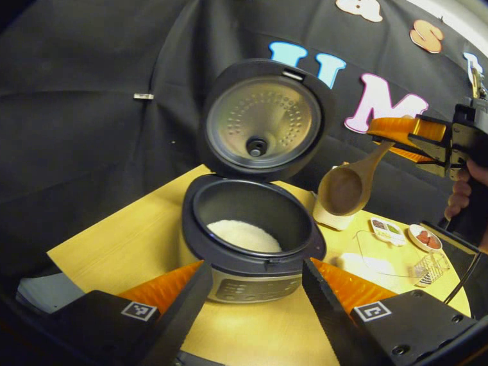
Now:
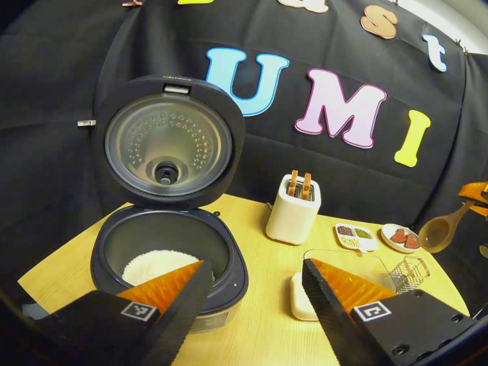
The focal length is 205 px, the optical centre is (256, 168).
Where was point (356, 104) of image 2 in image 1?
[400, 111]
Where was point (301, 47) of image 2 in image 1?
[357, 51]
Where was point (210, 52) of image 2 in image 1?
[273, 46]
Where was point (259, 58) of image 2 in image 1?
[318, 56]
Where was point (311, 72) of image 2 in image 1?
[365, 76]
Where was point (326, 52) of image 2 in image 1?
[379, 59]
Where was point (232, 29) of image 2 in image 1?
[294, 27]
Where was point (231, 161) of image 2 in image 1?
[315, 142]
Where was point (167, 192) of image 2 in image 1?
[250, 164]
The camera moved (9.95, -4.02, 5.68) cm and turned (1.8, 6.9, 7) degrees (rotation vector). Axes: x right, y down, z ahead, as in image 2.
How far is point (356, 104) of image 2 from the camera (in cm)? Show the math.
Match in image 1: (400, 111)
Lens distortion: too large to triangulate
Depth by eye ≈ 71.1 cm
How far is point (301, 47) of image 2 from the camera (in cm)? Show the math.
Match in image 1: (357, 51)
Lens distortion: too large to triangulate
Depth by eye ≈ 66.5 cm
